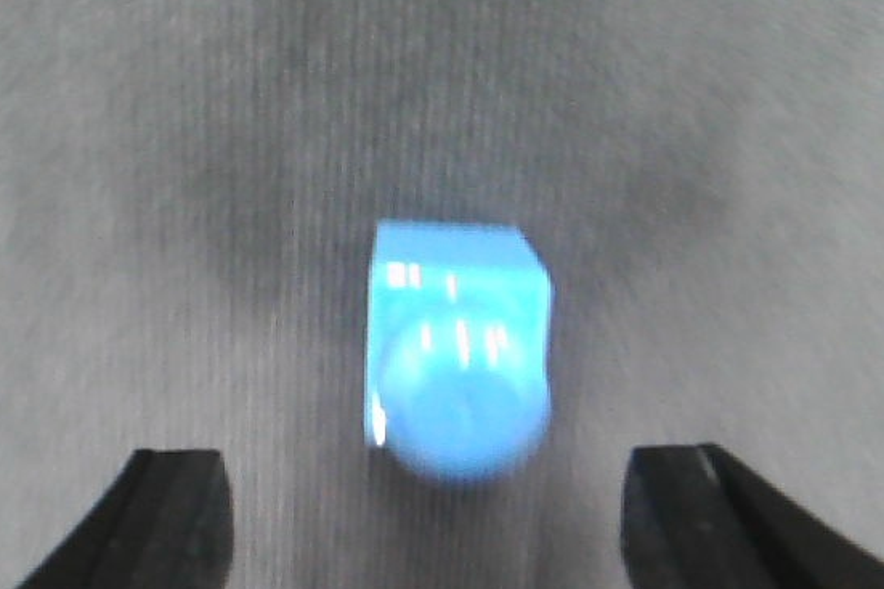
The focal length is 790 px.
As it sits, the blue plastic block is 54mm tall.
